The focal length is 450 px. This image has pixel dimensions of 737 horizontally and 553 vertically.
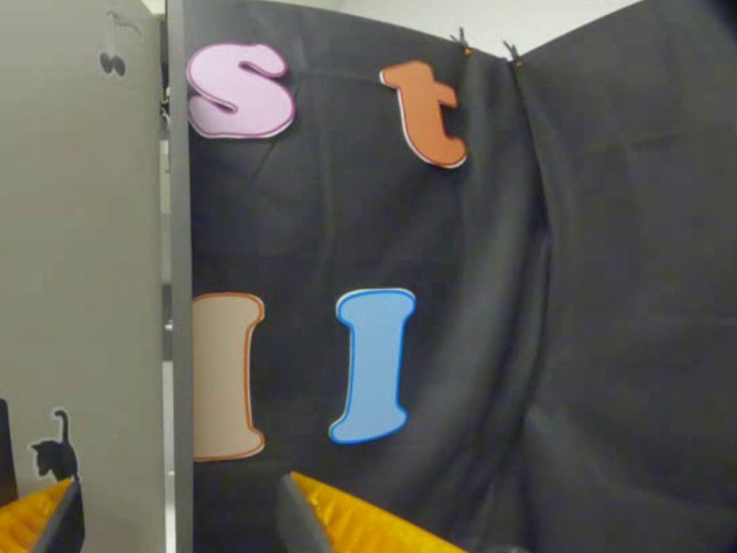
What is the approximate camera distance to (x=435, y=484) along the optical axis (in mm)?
864

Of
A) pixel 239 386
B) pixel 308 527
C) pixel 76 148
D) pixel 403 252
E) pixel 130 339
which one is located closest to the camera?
pixel 308 527

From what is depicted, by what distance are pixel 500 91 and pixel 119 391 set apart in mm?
1092

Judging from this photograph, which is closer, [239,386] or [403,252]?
[239,386]

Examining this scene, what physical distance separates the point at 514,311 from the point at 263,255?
1.841ft

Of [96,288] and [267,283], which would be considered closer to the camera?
[96,288]

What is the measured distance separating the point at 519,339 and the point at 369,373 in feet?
1.236

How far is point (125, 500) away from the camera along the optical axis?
0.678ft

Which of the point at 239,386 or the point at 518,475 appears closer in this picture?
the point at 239,386

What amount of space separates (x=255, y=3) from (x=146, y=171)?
0.717m

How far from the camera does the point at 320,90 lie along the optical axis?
0.758 meters

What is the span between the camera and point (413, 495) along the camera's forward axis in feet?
2.754

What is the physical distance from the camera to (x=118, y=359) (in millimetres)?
216

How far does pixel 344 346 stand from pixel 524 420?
0.538 meters

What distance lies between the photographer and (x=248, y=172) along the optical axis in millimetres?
680

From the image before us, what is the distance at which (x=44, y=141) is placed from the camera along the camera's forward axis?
15.2cm

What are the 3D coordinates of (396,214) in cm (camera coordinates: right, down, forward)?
(5.7, -12.7, 81.0)

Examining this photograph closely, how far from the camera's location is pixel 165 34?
31.2cm

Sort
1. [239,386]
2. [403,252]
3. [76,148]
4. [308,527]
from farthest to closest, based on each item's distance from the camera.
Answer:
[403,252] → [239,386] → [76,148] → [308,527]

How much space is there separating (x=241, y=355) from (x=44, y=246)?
1.765ft

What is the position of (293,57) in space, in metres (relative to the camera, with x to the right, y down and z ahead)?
(-0.098, -0.476, 0.740)

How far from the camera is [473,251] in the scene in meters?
0.891

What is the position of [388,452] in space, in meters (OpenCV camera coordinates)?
(0.065, 0.380, 0.803)
